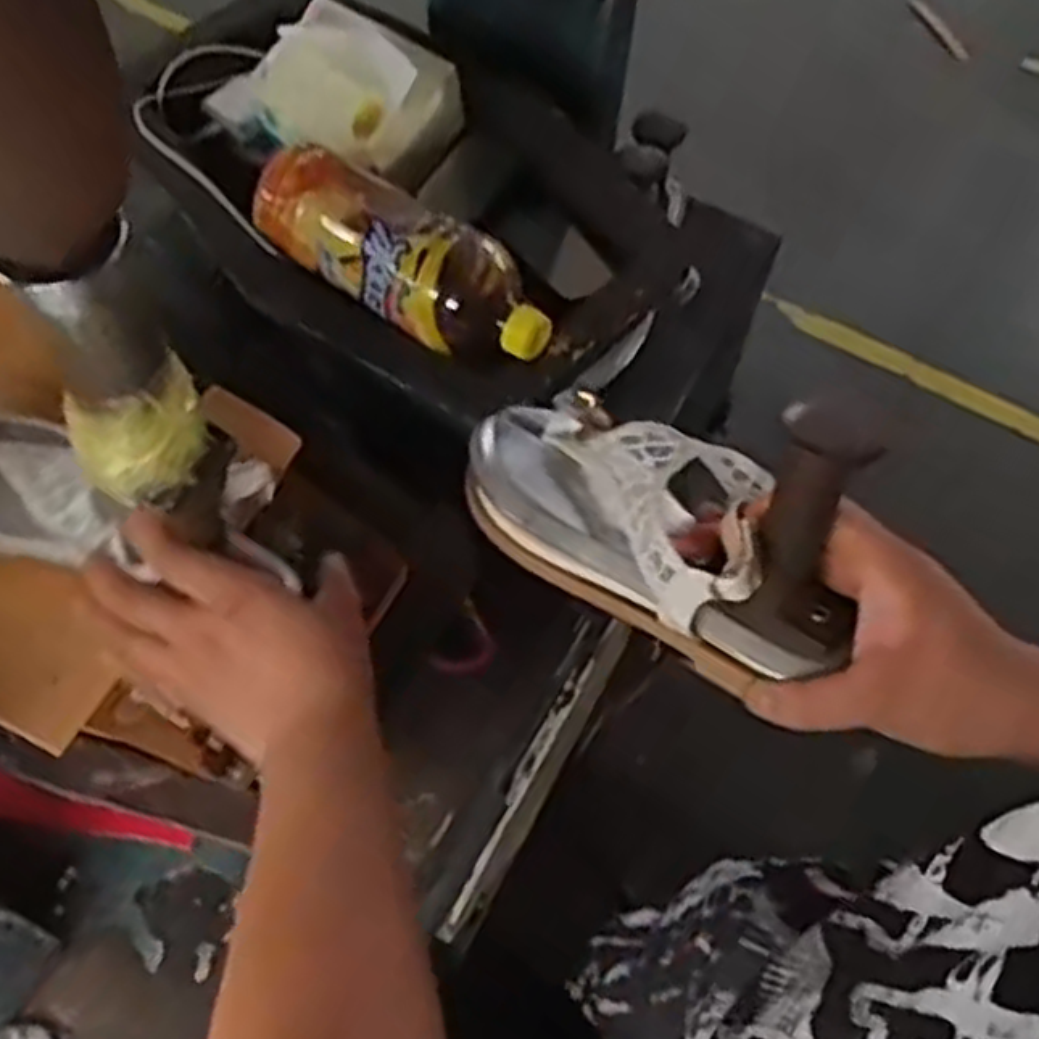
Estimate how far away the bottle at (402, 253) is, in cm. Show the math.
Opposite edges: (255, 188), (550, 342)
Real size ≈ 22.0 cm
Size in pixels = √((550 − 255)² + (342 − 188)²) = 333 px
Focal length ≈ 1090 px
Distance = focal length × real size ÷ size in pixels = 1090 × 22.0 ÷ 333 = 72.0 cm
